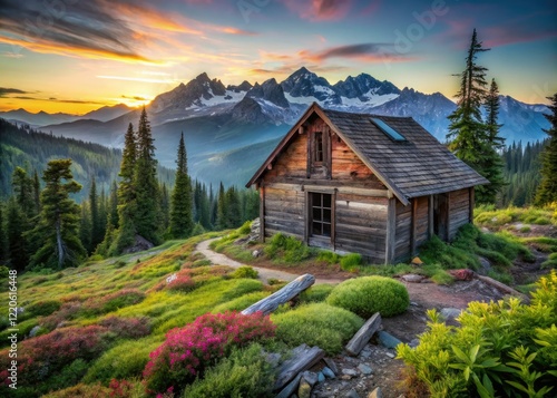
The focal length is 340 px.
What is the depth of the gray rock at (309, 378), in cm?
612.7
